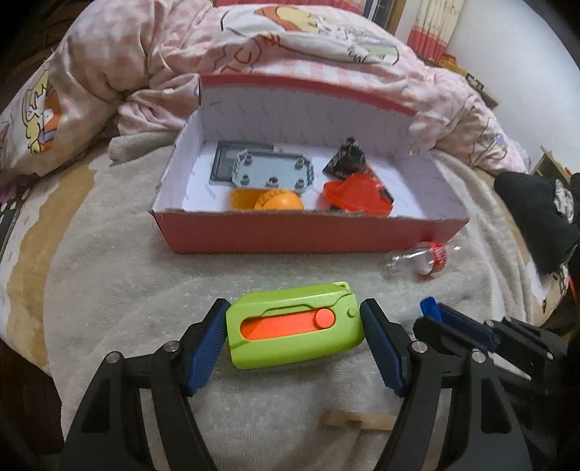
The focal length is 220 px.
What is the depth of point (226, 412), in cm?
10.6
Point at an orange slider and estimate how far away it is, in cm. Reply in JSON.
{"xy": [295, 324], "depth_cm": 10.5}
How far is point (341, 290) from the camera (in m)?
0.116
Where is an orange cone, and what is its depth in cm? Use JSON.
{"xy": [357, 196], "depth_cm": 18.7}
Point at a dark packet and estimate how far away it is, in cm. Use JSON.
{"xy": [348, 158], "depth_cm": 21.5}
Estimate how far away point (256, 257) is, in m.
0.171
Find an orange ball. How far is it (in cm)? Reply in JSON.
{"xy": [277, 203], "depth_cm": 15.4}
